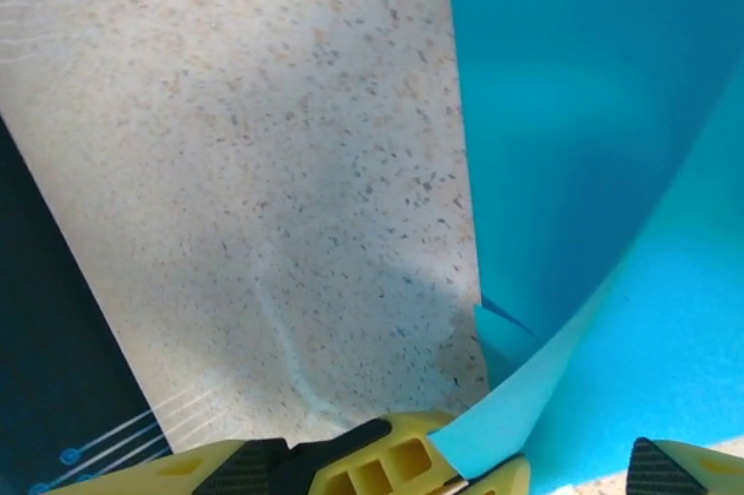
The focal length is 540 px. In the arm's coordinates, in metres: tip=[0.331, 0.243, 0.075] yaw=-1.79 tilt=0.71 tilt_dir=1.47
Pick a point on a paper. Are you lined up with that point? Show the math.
Paper: at (645, 205)
Spot straight below the gripper: (621, 295)
Gap right in the image ~ 0.002 m
Gap up in the image ~ 0.025 m
Image right, in the arm's axes = (cos(yaw), sin(yaw)) = (cos(-1.79), sin(-1.79)) = (-0.217, -0.976)
Image up, in the arm's axes = (-sin(yaw), cos(yaw)) = (0.976, -0.217)
Move = gap right * image right + gap up * image up = 0.002 * (-0.217, -0.976) + 0.025 * (0.976, -0.217) = (0.024, -0.007) m
New position = tip + move = (0.331, 0.243) + (0.024, -0.007) = (0.355, 0.236) m
Distance to move = sqrt(0.024**2 + (-0.007)**2) = 0.025 m
Lined up (within 0.02 m)? 0.025 >= 0.02, so no
